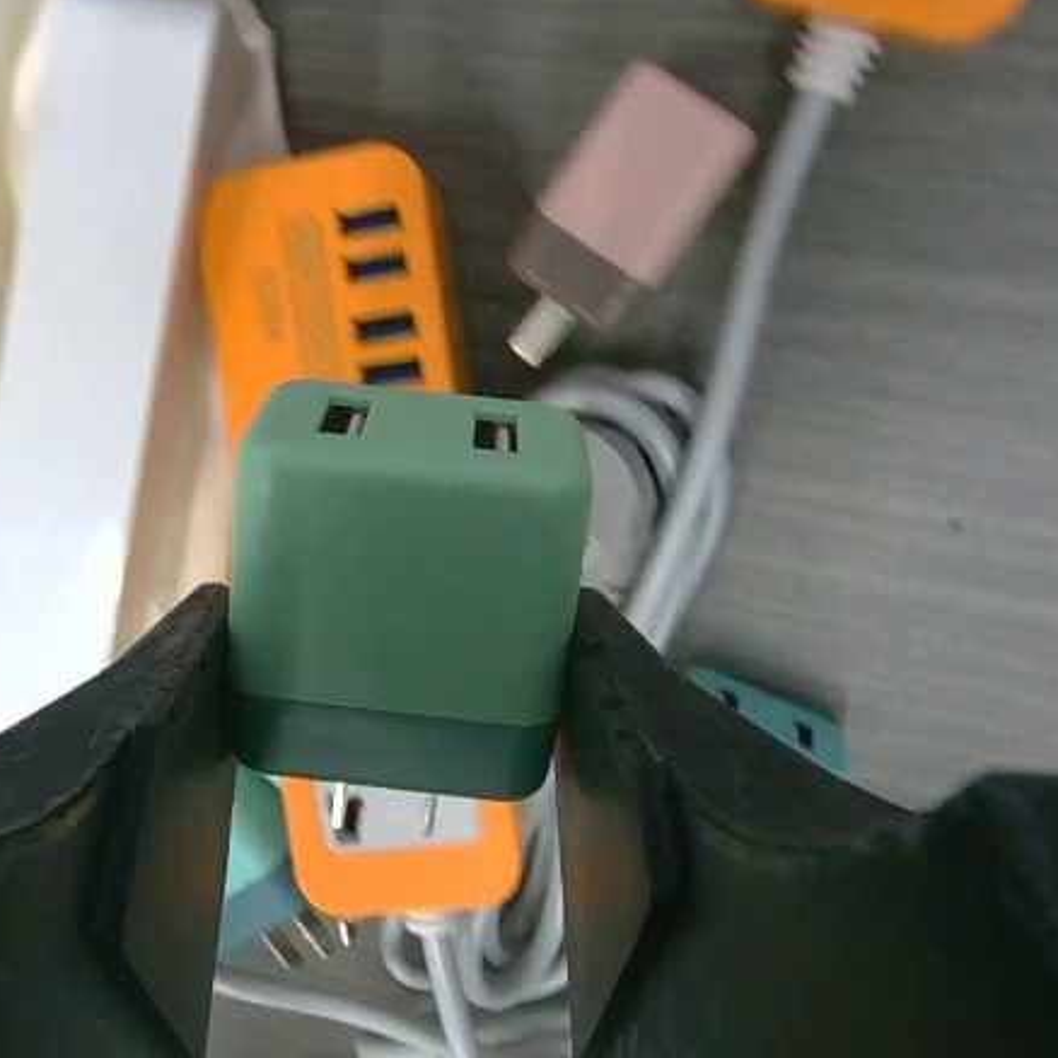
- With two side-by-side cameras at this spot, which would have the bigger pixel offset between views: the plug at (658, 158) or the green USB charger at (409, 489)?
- the green USB charger
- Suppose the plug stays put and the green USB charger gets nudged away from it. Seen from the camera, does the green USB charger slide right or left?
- left
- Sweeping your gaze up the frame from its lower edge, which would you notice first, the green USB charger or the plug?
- the green USB charger
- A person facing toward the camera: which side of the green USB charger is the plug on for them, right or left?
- left
